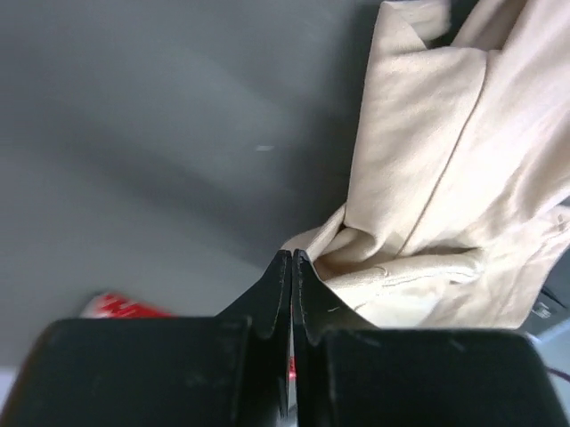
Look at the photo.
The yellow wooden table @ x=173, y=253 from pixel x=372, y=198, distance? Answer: This photo doesn't show any yellow wooden table.
Say whether pixel x=30, y=14 is located less than 400mm from the camera that shot this. Write 1 for yes and 0 for no. Answer: 1
Say the depth of pixel x=476, y=173. Answer: The estimated depth of pixel x=476, y=173 from the camera is 203mm.
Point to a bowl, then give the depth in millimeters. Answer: I can't see the bowl here.
